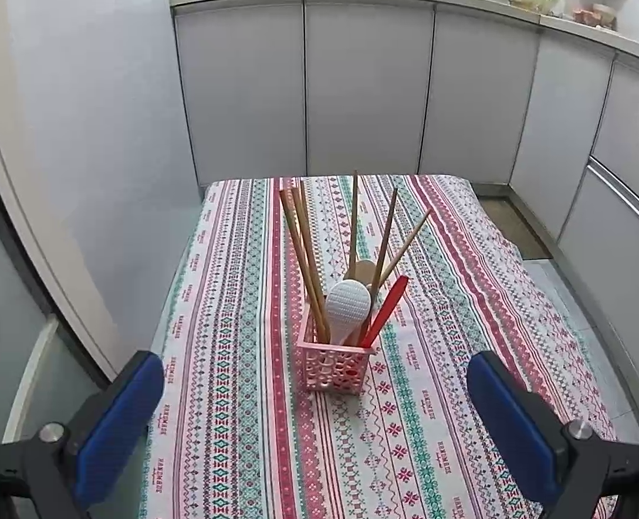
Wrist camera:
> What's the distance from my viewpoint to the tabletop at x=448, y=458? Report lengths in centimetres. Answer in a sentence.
I'd estimate 40.6 cm.
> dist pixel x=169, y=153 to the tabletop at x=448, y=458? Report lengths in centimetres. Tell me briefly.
About 92.4 cm.
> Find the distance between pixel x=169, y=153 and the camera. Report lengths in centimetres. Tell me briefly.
About 95.4 cm.
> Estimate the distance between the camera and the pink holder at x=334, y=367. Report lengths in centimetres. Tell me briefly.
Roughly 42.4 cm.
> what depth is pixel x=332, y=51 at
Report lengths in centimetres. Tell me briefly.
Looks like 102.8 cm.
